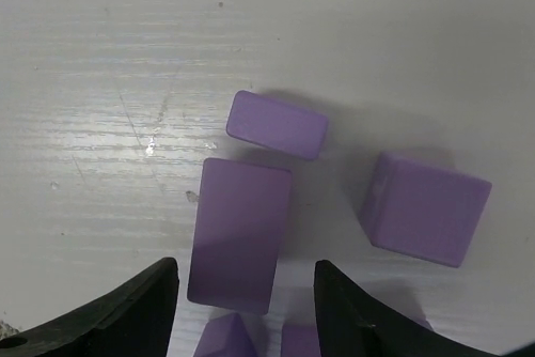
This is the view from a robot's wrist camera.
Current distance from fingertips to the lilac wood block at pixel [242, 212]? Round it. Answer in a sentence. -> Distance from the claw tips to the lilac wood block at pixel [242, 212] is estimated at 3 cm.
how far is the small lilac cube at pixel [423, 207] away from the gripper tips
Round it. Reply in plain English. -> Straight-line range from the fingertips to the small lilac cube at pixel [423, 207]: 6 cm.
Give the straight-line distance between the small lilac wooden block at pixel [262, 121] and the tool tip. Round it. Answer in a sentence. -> From the fingertips, the distance to the small lilac wooden block at pixel [262, 121] comes to 5 cm.
